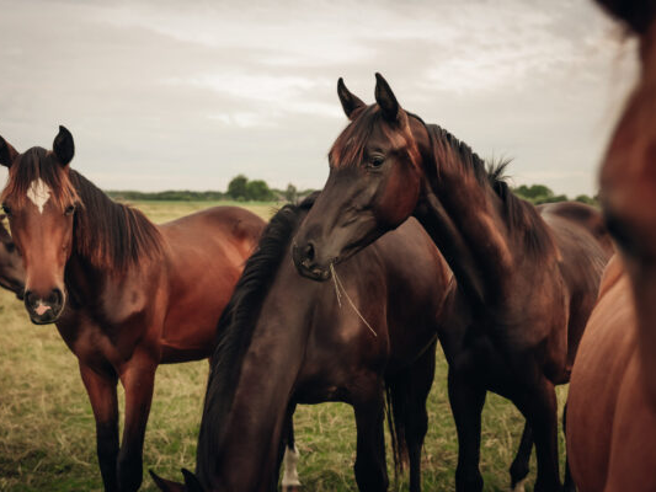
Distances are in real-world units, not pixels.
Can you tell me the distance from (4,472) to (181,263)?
94.6 inches

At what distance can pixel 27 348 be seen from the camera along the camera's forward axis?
7.48m

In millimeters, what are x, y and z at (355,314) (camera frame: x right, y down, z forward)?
(164, 416, 2970)

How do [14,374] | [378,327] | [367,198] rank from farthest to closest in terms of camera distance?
[14,374], [378,327], [367,198]

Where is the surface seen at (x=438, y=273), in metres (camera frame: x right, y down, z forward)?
(0.93, 0.23, 4.11)

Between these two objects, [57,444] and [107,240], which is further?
[57,444]

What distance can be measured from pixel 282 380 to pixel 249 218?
3.56 metres

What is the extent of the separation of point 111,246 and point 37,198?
0.68 meters

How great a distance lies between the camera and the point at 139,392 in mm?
3455

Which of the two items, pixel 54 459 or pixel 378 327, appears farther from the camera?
pixel 54 459

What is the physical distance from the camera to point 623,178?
58 cm

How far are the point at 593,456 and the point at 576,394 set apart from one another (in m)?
0.26

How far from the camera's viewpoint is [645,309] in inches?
22.9

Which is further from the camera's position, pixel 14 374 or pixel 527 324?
pixel 14 374

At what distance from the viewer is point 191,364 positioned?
23.7 feet

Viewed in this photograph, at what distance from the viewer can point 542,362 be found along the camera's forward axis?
2.74 meters

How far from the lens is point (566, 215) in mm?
4684

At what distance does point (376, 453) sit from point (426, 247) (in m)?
1.79

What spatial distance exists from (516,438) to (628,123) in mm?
4929

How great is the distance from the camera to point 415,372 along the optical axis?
4363 millimetres

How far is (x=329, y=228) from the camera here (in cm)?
235

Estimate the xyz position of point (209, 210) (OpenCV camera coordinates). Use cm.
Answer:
(-139, -41, 567)

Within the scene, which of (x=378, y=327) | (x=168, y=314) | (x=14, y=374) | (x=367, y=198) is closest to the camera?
(x=367, y=198)
